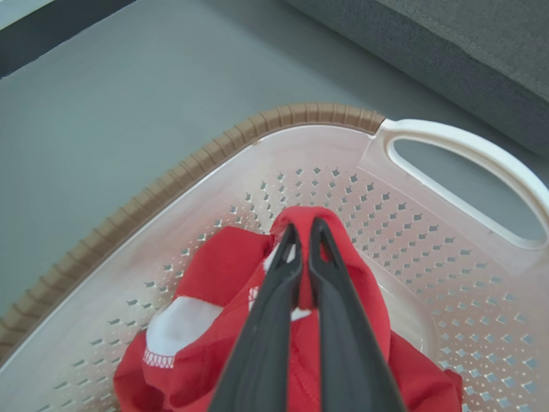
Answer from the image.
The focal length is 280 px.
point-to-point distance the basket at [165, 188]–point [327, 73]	30.9 centimeters
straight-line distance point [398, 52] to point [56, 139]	38.9 centimeters
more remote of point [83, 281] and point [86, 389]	point [86, 389]
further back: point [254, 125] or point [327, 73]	point [327, 73]
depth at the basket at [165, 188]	14.0 centimeters
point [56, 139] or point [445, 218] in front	point [445, 218]
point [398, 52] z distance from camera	29.2 centimeters
